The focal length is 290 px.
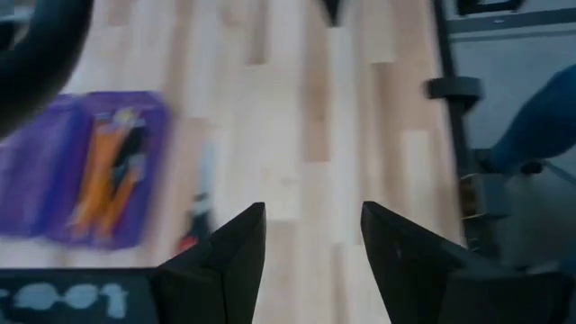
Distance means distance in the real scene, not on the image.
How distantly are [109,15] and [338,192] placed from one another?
0.503m

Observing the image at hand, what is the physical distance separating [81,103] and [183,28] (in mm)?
191

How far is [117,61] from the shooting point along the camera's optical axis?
473 mm

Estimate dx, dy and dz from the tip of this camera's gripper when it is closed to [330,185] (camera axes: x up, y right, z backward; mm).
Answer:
(-6, 40, -246)

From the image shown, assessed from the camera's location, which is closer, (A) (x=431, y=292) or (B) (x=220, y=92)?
(A) (x=431, y=292)

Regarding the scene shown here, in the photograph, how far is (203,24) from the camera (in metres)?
0.462

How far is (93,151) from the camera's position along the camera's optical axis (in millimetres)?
414

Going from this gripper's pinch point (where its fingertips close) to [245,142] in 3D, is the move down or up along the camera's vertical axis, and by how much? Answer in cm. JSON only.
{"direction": "up", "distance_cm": 4.9}

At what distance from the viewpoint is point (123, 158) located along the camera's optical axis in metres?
0.406

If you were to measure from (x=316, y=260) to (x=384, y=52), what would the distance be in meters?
0.285

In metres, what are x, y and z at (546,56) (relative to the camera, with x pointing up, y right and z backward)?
(0.394, 0.931, -1.046)

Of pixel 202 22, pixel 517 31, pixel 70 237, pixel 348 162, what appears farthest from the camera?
pixel 517 31

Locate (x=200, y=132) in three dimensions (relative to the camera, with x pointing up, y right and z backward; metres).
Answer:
(0.045, -0.126, -0.408)

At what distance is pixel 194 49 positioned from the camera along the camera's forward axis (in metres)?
0.451

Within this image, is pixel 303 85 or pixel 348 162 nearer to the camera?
pixel 348 162

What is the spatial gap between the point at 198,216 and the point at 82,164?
206mm

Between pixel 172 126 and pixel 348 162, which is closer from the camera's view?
pixel 348 162

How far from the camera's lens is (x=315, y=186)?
0.359 m

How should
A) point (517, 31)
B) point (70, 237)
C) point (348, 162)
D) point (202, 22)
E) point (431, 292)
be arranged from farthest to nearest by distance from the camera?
point (517, 31)
point (202, 22)
point (70, 237)
point (348, 162)
point (431, 292)

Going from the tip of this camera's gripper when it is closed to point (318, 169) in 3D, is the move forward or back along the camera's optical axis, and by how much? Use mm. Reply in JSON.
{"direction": "forward", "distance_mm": 255}

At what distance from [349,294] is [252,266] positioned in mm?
273

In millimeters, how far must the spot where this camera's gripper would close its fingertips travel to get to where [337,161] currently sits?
259

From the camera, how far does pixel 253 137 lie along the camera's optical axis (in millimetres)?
392

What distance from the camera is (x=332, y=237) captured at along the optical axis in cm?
33.9

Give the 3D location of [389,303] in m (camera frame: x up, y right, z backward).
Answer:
(-0.041, 0.029, -0.086)

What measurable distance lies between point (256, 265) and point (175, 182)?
1.110 feet

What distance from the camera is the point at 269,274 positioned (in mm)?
340
